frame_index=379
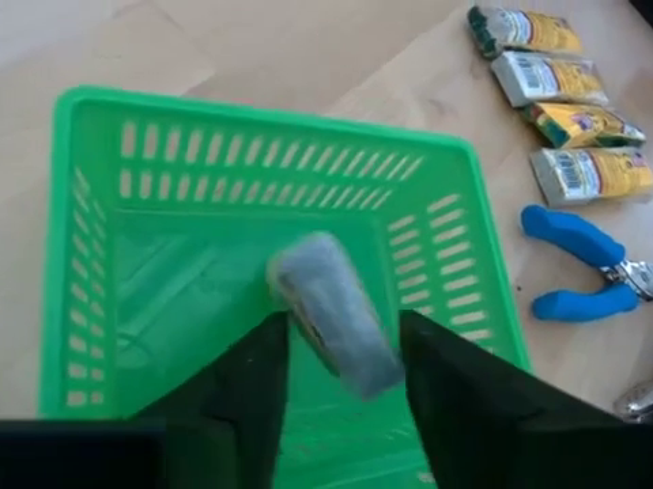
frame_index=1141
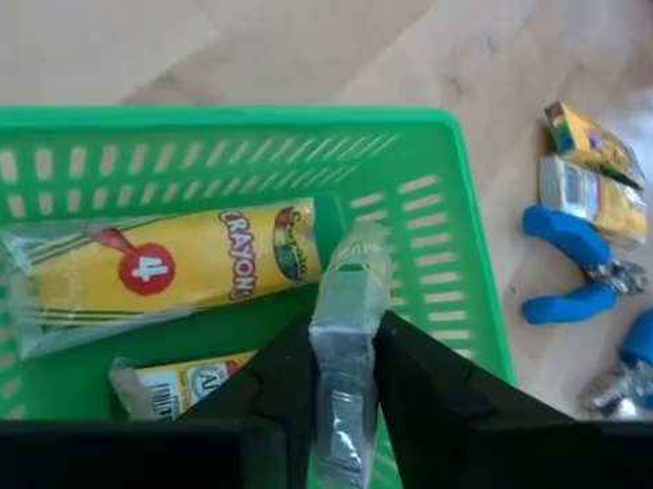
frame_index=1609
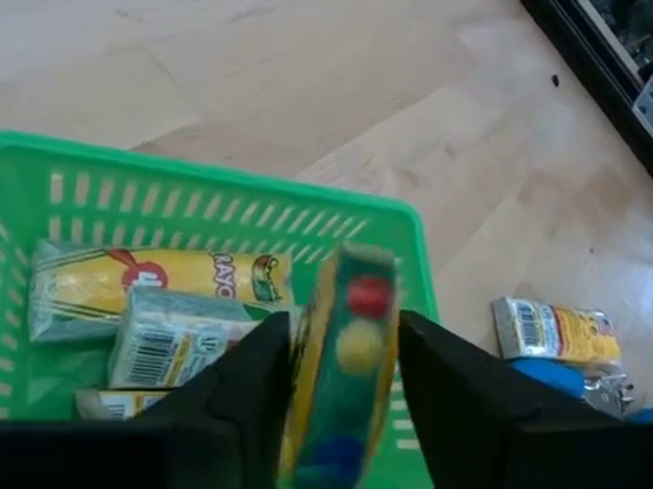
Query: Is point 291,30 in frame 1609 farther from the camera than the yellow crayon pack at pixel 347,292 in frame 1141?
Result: yes
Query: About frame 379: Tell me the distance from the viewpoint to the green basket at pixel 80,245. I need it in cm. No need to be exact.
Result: about 12 cm
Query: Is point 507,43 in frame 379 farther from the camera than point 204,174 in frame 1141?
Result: yes
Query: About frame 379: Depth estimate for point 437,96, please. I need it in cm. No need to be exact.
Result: about 28 cm
